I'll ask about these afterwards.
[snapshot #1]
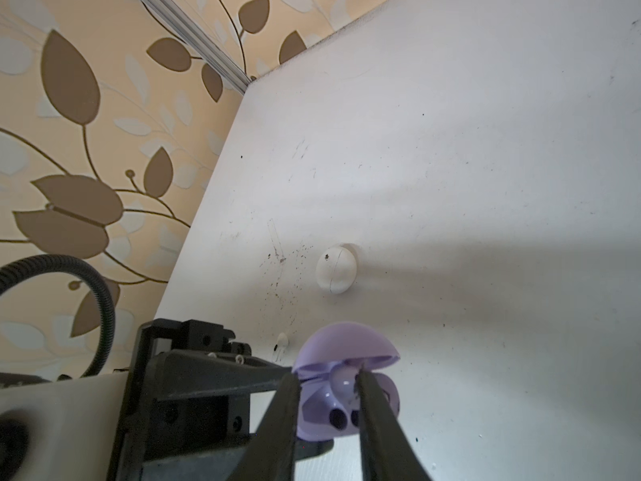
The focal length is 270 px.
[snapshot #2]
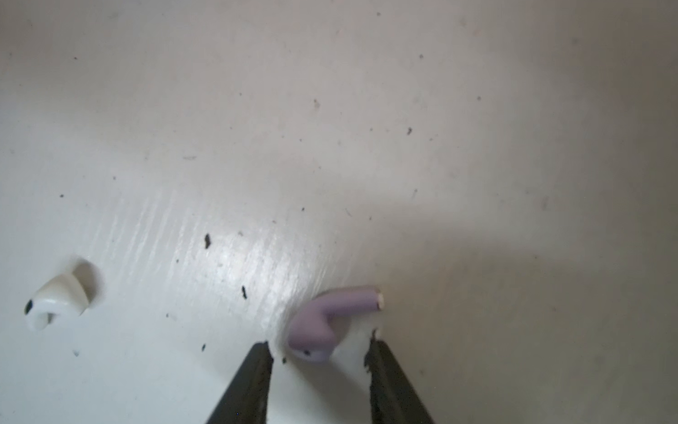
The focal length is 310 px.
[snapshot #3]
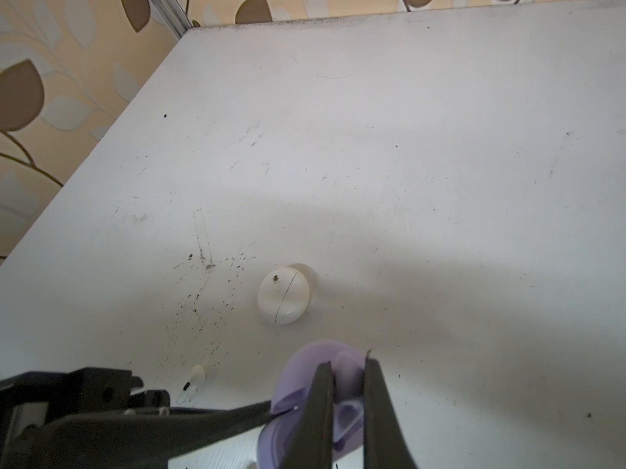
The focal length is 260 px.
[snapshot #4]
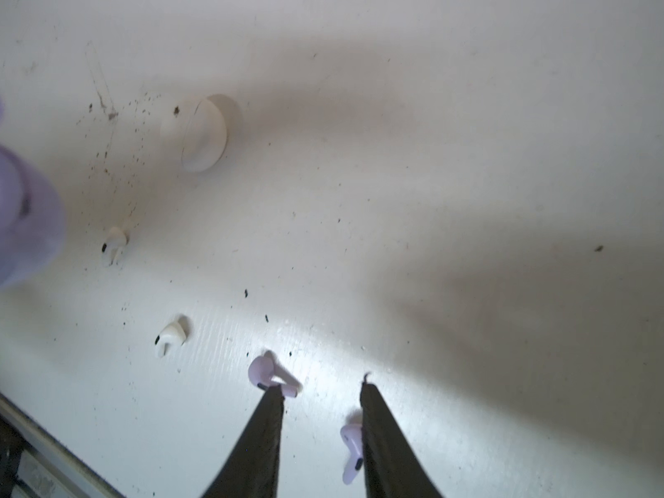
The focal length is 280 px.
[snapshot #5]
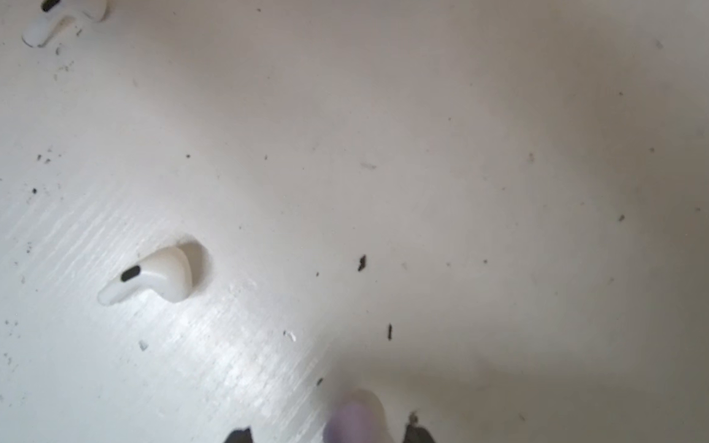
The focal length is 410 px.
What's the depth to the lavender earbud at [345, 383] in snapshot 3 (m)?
0.094
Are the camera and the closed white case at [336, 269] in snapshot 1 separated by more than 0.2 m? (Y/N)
Y.
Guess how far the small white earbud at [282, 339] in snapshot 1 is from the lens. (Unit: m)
0.318
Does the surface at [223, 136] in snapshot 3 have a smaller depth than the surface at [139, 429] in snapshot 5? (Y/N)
N.
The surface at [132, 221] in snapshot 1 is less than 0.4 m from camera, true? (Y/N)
N.
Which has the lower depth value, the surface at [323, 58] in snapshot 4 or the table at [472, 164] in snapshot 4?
table at [472, 164] in snapshot 4
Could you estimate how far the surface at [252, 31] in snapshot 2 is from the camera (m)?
0.093
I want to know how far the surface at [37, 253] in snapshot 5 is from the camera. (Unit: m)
0.131
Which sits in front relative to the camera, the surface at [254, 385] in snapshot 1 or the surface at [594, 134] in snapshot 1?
surface at [254, 385] in snapshot 1
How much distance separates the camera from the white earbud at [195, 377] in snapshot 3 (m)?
0.256
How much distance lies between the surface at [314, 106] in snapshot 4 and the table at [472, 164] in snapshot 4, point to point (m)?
0.100
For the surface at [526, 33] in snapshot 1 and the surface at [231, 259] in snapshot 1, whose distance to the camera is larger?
surface at [231, 259] in snapshot 1
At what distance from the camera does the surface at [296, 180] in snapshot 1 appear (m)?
0.427
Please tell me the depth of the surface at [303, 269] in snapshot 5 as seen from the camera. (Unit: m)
0.128
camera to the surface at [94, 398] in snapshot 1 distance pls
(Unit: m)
0.126
